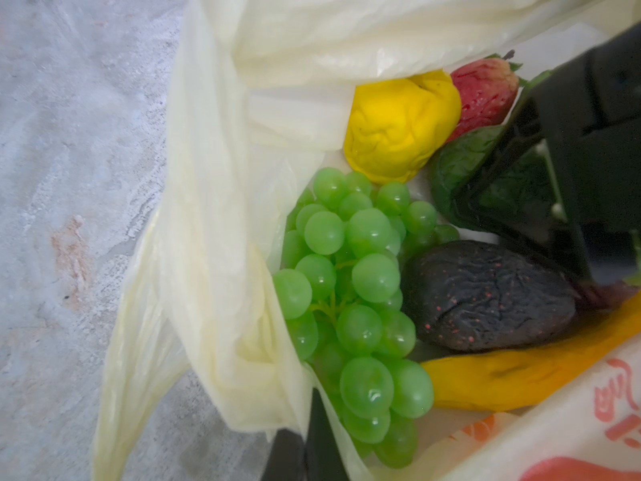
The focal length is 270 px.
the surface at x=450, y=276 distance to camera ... 13.2 cm.
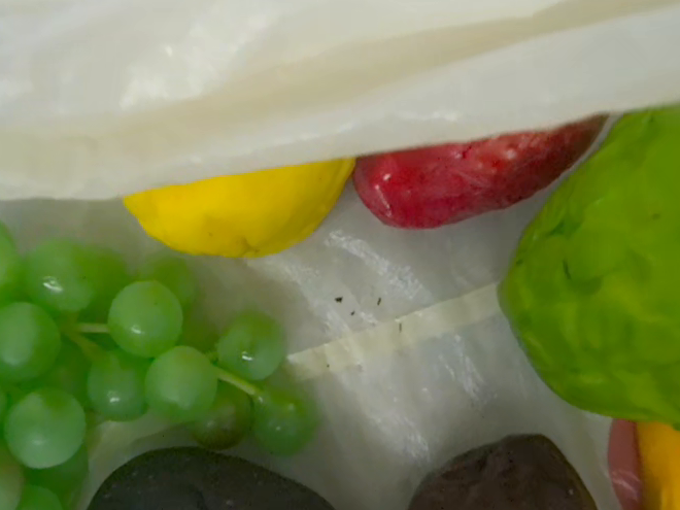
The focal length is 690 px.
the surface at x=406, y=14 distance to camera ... 8.9 cm.
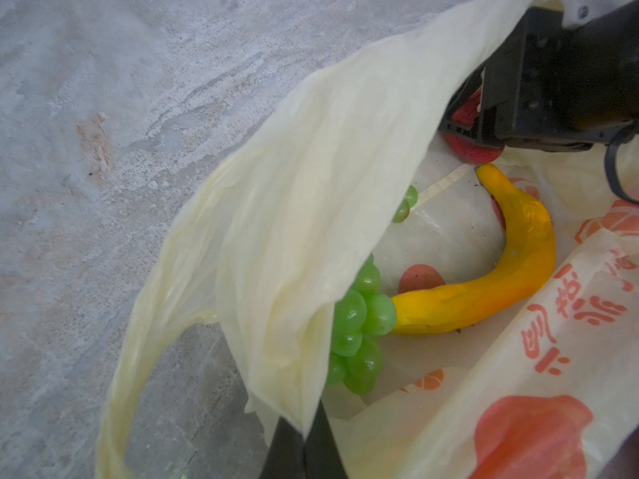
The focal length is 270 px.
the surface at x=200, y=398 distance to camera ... 14.2 cm.
